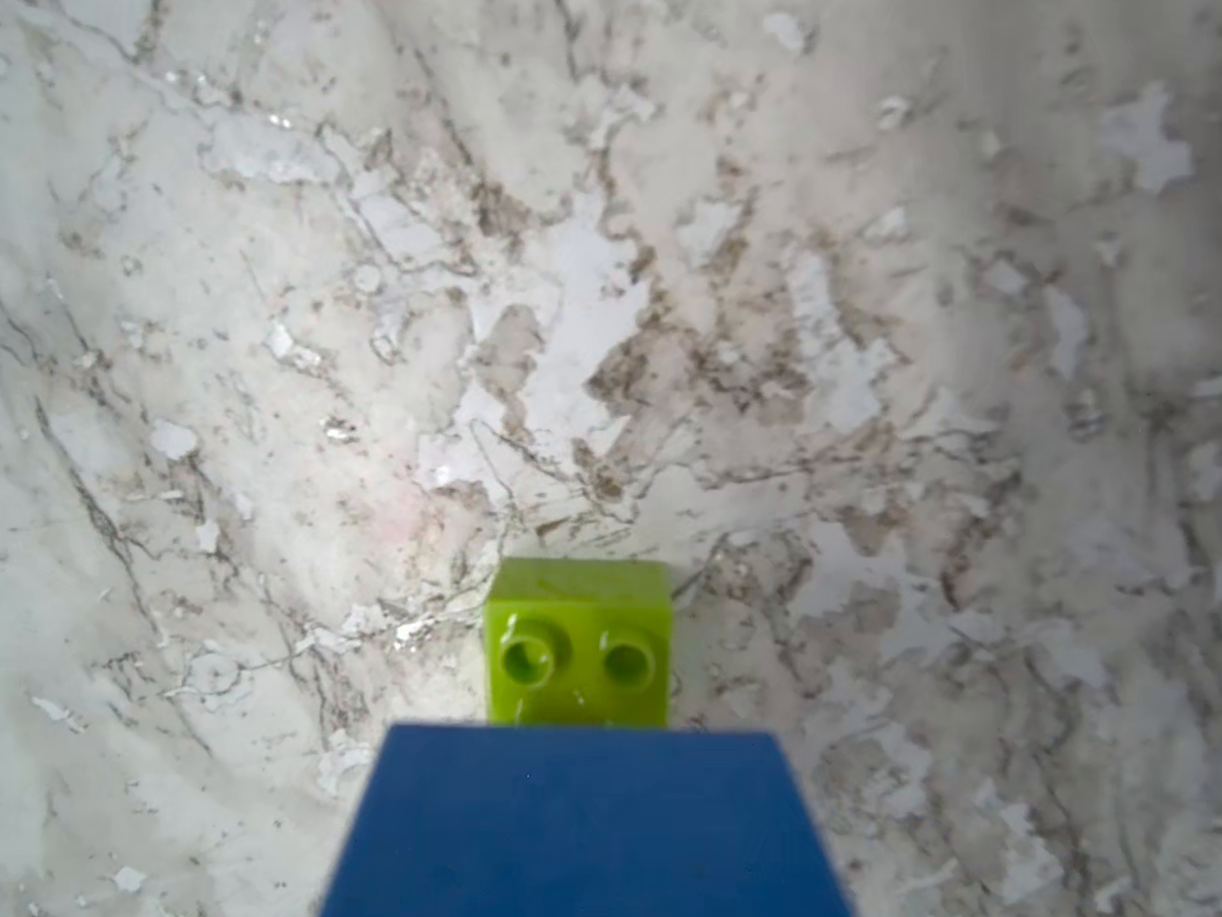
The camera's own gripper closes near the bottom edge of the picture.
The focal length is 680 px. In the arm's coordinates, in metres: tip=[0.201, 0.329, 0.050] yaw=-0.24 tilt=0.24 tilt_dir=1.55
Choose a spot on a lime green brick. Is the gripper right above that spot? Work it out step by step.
Lime green brick: pixel (579, 647)
Where the gripper would land: (564, 712)
Offset right in the picture ≈ 0.003 m
Offset up in the picture ≈ 0.024 m
Picture right, in the arm's axes = (cos(yaw), sin(yaw)) = (cos(-0.24), sin(-0.24)) = (0.971, -0.238)
Picture up, in the arm's axes = (-sin(yaw), cos(yaw)) = (0.238, 0.971)
Move = offset right * picture right + offset up * picture up = 0.003 * (0.971, -0.238) + 0.024 * (0.238, 0.971) = (0.009, 0.023) m
Target = tip + move = (0.201, 0.329) + (0.009, 0.023) = (0.210, 0.352) m
Distance to move = sqrt(0.009^2 + 0.023^2) = 0.025 m
Lined up (within 0.02 m)? 0.025 >= 0.02, so no
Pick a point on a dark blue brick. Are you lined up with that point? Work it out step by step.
Dark blue brick: pixel (587, 901)
Where the gripper would land: (564, 712)
Offset right in the picture ≈ 0.004 m
Offset up in the picture ≈ 0.026 m, ignoring height (the point only appears below the landing spot because of the viewpoint)
Picture right, in the arm's axes = (cos(yaw), sin(yaw)) = (cos(-0.24), sin(-0.24)) = (0.971, -0.238)
Picture up, in the arm's axes = (-sin(yaw), cos(yaw)) = (0.238, 0.971)
Move = offset right * picture right + offset up * picture up = 0.004 * (0.971, -0.238) + 0.026 * (0.238, 0.971) = (0.010, 0.024) m
Target = tip + move = (0.201, 0.329) + (0.010, 0.024) = (0.211, 0.353) m
Distance to move = sqrt(0.010^2 + 0.024^2) = 0.026 m
Lined up (within 0.02 m)? 0.026 >= 0.02, so no
